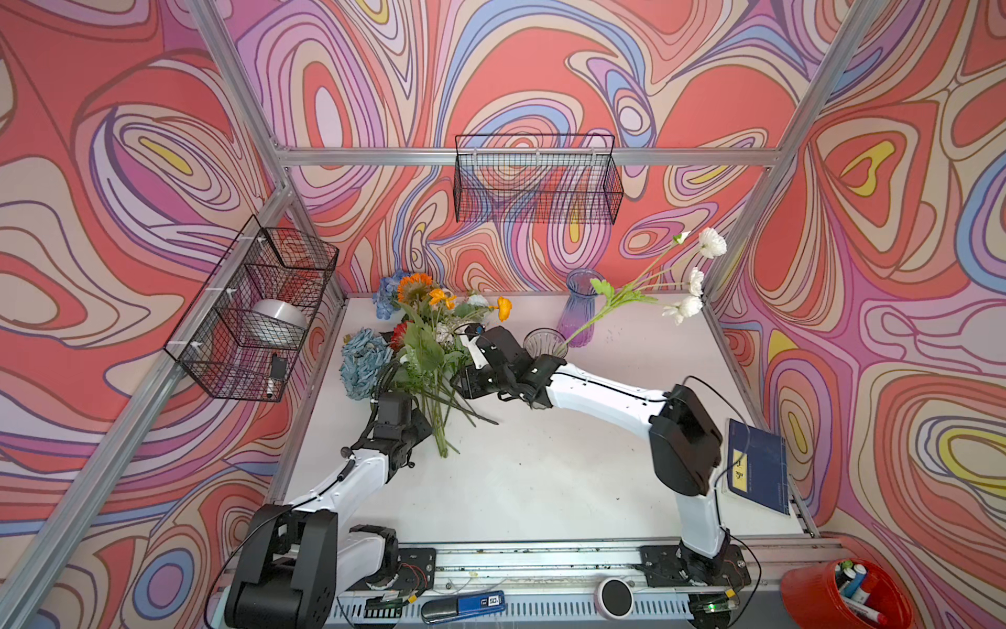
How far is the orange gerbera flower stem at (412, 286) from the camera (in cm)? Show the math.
Endpoints: (398, 299), (425, 272)
Real size: about 10.2 cm
Apparent size = sqrt((425 - 398)^2 + (299 - 272)^2) = 38 px
Focal length: about 380 px
Distance = focal length * real size / apparent size = 380 * 10.2 / 38 = 102.0 cm
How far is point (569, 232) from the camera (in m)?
1.128
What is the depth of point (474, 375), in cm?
76.4
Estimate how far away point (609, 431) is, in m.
0.938
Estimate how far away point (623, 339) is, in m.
1.138
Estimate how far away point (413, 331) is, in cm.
97.3
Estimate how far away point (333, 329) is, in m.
1.201
